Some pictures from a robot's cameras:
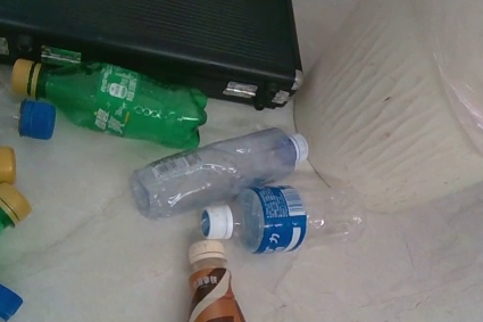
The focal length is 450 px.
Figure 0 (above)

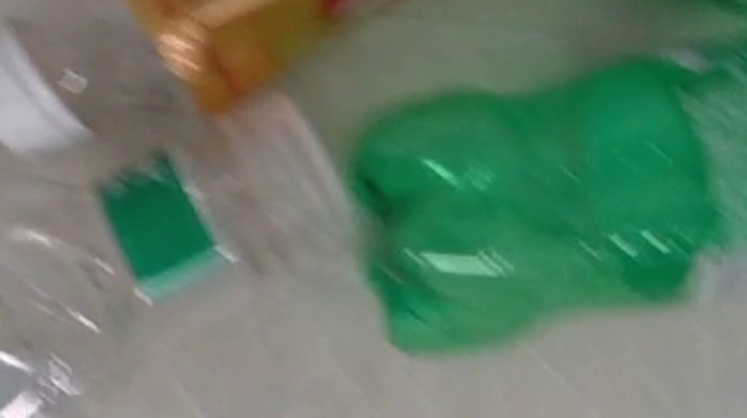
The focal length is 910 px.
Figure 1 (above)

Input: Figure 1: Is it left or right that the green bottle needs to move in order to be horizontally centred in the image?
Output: left
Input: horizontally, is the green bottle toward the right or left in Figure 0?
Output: left
